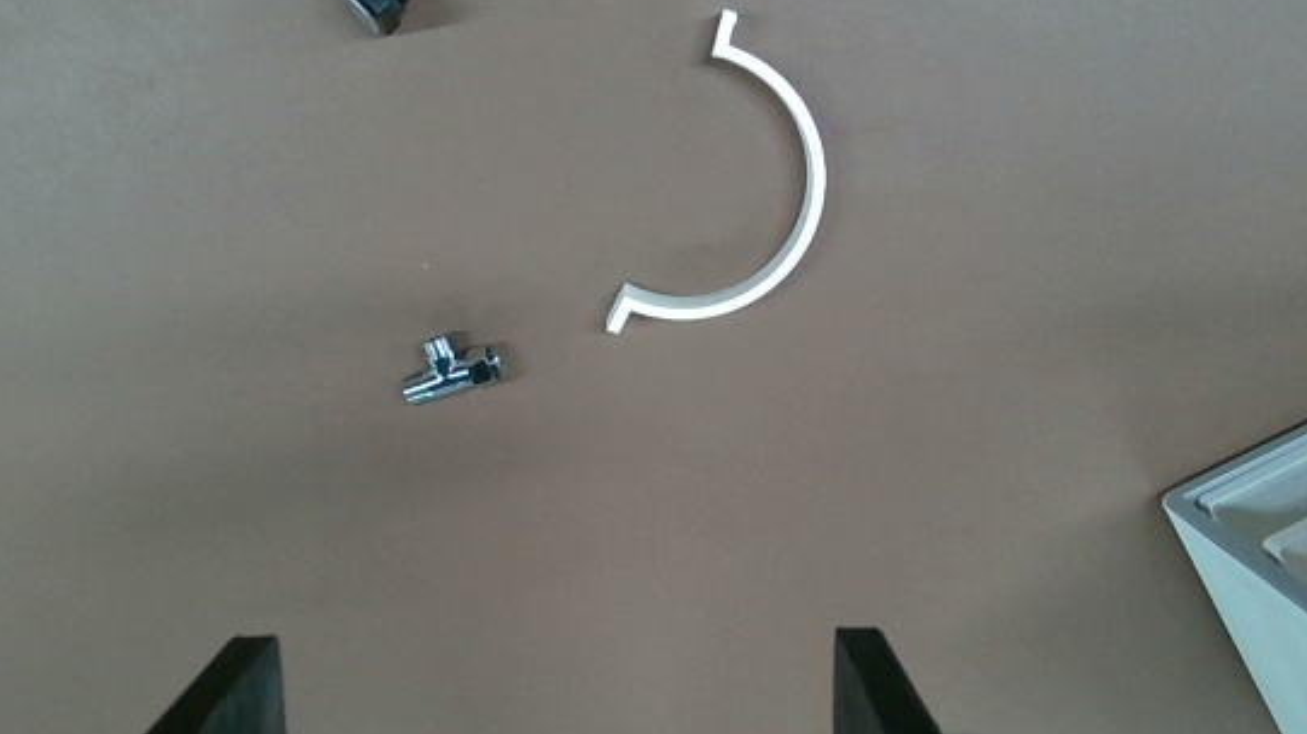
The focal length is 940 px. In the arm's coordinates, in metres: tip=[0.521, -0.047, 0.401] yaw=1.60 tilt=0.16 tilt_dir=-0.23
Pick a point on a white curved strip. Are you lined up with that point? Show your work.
White curved strip: pixel (639, 300)
Where the gripper would land: (631, 243)
Gap right in the image ≈ 0.005 m
Gap up in the image ≈ -0.031 m
Image right, in the arm's axes = (cos(yaw), sin(yaw)) = (cos(1.60), sin(1.60)) = (-0.029, 1.000)
Image up, in the arm's axes = (-sin(yaw), cos(yaw)) = (-1.000, -0.029)
Move = gap right × image right + gap up × image up = 0.005 × (-0.029, 1.000) + (-0.031) × (-1.000, -0.029) = (0.031, 0.006) m
Goal = tip + move = (0.521, -0.047) + (0.031, 0.006) = (0.552, -0.041) m
Distance to move = √(0.031² + 0.006²) = 0.032 m
Lined up (within 0.02 m)? 0.032 ≥ 0.02, so no
